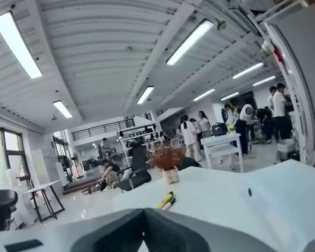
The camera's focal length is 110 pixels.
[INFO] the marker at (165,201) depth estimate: 40 cm
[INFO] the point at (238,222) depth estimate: 21 cm
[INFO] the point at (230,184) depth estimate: 42 cm
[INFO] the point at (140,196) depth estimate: 54 cm
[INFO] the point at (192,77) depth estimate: 413 cm
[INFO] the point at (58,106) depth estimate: 235 cm
